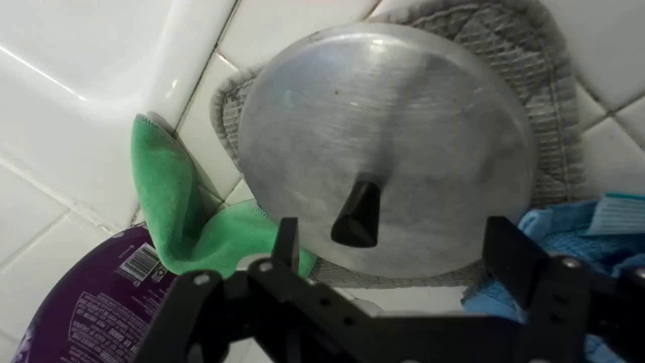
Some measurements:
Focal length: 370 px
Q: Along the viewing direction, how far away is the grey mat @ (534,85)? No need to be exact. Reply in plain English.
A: Measured from the camera, the grey mat @ (534,85) is 16 cm away.
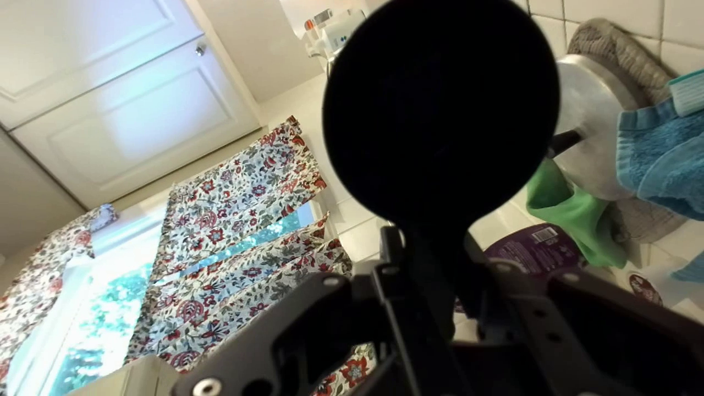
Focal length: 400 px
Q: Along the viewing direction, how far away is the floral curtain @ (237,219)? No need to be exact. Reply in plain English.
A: Measured from the camera, the floral curtain @ (237,219) is 116 cm away.
